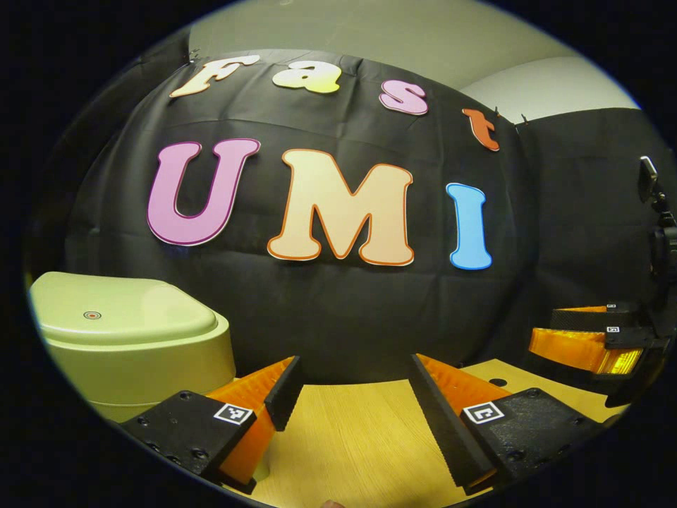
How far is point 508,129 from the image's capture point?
2.222 ft

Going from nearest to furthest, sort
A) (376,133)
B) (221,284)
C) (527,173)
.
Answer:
(221,284) → (376,133) → (527,173)

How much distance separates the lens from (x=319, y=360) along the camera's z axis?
1.516 ft

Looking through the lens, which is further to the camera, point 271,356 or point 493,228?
point 493,228

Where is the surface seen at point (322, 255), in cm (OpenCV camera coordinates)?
(-3.5, 0.4, 48.5)

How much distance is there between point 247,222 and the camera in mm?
453

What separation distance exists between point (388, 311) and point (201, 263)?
443mm

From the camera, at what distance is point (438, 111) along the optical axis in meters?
0.60

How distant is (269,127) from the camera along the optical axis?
467mm

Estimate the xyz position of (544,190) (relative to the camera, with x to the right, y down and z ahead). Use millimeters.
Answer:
(860, -319, 606)

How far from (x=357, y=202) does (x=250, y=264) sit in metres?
0.29

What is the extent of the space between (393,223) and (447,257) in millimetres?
186

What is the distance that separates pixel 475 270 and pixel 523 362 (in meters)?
0.53

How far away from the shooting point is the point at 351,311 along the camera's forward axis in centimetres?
48.4

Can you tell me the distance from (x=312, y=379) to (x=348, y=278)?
29.3 centimetres

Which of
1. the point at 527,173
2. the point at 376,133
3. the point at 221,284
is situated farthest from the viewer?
the point at 527,173

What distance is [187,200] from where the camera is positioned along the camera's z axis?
417 mm

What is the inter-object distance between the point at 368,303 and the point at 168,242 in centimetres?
49.5

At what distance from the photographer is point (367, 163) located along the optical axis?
20.80 inches

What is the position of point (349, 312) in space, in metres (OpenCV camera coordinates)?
(0.023, 0.150, 0.483)

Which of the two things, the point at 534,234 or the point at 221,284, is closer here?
the point at 221,284

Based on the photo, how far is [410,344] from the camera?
0.50 m

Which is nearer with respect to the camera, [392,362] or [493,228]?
[392,362]
